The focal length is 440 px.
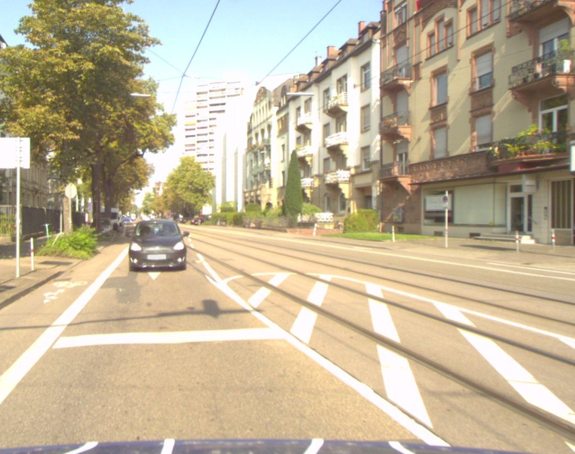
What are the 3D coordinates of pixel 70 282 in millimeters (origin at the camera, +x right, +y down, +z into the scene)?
(-5757, 1505, 10558)

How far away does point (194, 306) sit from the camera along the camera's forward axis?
25.8 feet

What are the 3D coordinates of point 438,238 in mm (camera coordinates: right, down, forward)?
(8006, 642, 28518)

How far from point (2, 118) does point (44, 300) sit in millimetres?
10298

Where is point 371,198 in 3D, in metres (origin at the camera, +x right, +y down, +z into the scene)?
(6.59, -2.54, 41.96)

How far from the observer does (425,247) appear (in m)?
24.5

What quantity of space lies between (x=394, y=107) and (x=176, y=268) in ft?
91.3

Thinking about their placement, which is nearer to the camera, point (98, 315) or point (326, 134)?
point (98, 315)

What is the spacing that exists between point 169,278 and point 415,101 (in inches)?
1087

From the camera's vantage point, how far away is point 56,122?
48.8 feet

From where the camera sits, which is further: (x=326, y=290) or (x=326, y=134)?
(x=326, y=134)

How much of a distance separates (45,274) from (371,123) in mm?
32955

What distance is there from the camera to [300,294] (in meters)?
9.25

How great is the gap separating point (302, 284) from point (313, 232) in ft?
83.6

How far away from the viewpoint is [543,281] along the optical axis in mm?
13687

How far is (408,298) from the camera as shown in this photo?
9.41 meters

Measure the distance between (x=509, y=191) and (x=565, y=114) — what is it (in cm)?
451

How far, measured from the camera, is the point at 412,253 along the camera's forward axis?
74.4ft

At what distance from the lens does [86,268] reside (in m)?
13.7

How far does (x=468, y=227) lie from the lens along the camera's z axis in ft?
97.5

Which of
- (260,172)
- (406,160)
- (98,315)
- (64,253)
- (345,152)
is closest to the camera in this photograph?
(98,315)

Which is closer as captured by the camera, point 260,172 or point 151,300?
point 151,300

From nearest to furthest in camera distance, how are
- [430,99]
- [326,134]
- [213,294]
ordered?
[213,294], [430,99], [326,134]
